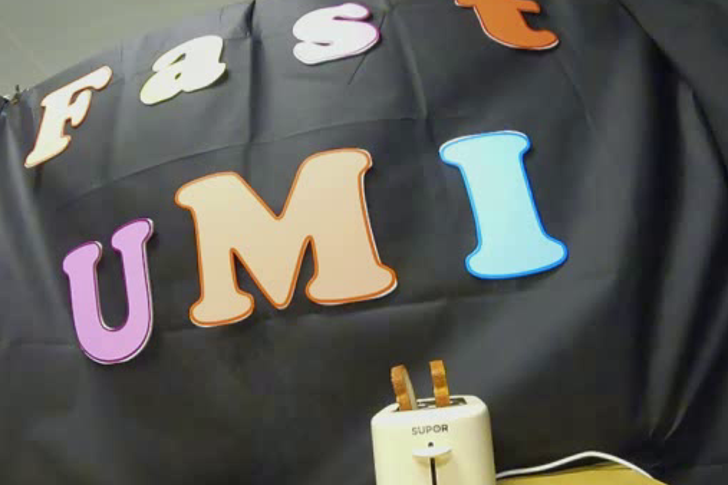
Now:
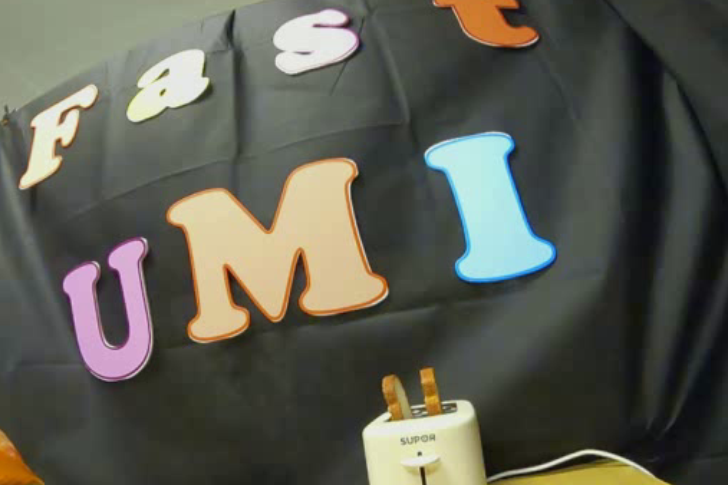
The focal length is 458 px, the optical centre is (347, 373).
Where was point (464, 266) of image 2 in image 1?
[474, 261]
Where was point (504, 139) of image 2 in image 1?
[520, 139]
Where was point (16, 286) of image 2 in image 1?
[15, 263]
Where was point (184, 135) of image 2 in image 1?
[197, 119]
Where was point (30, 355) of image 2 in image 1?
[25, 334]
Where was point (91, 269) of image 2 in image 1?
[93, 248]
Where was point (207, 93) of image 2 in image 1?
[223, 79]
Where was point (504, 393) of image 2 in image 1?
[508, 392]
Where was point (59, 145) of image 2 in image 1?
[68, 125]
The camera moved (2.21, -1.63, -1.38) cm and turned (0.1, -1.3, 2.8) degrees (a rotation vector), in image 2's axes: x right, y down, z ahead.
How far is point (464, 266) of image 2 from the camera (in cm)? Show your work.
Match in image 1: (474, 261)
Lens distortion: too large to triangulate
Estimated depth: about 73.9 cm
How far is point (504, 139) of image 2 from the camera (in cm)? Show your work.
Match in image 1: (520, 139)
Lens distortion: too large to triangulate
Estimated depth: about 72.5 cm
